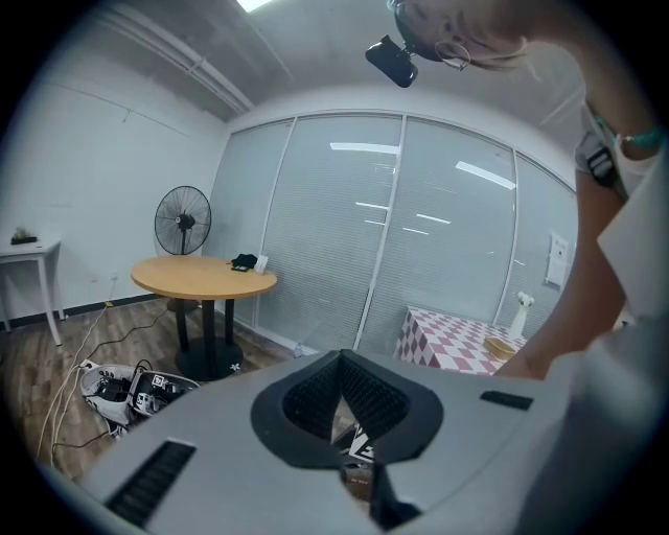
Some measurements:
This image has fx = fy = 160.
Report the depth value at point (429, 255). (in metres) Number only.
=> 1.061
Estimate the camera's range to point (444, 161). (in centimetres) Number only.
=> 95.9
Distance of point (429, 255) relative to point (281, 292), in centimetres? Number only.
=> 127.0
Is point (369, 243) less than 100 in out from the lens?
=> yes
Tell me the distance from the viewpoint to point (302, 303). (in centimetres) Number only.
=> 134.9
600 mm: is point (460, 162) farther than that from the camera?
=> yes
